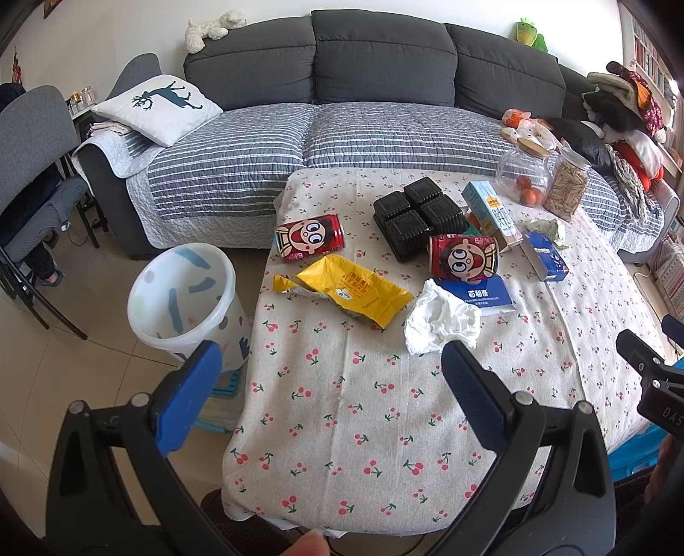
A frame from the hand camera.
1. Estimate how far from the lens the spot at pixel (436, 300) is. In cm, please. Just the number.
24.8
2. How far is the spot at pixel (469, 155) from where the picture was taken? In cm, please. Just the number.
51.5
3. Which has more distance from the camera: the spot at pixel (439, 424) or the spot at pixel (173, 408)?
spot at pixel (439, 424)
